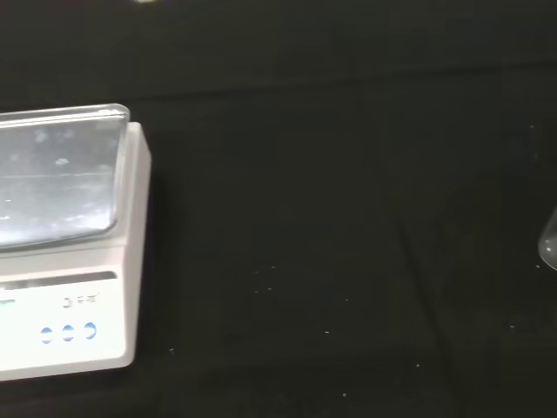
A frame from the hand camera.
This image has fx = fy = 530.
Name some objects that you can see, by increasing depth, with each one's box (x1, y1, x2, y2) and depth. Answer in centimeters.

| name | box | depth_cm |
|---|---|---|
| white digital scale | [0, 104, 151, 381] | 45.1 |
| clear glass container | [0, 104, 129, 249] | 46.1 |

